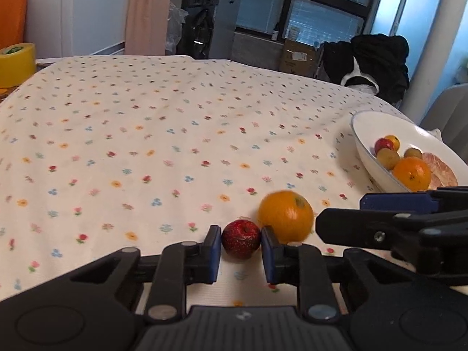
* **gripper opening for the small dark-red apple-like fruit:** 1 inch
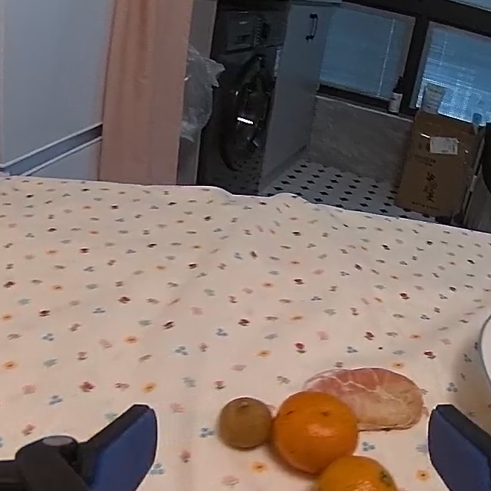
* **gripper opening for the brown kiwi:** 1 inch
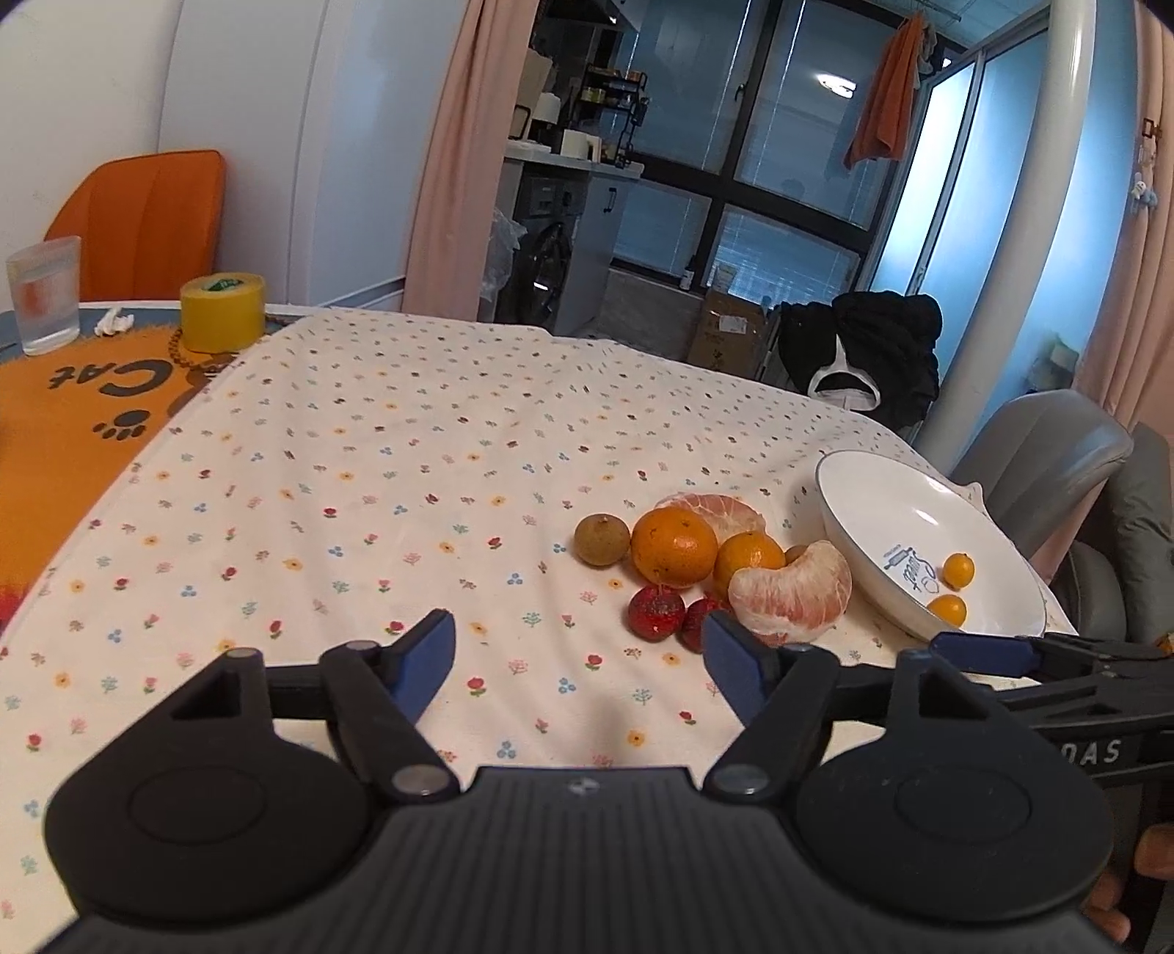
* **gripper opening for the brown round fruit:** 1 inch
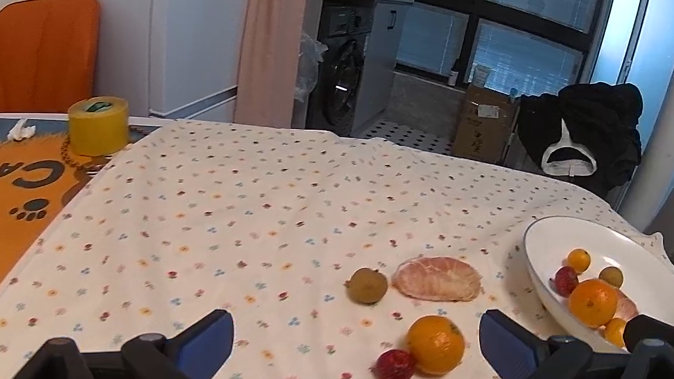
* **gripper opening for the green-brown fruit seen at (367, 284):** 1 inch
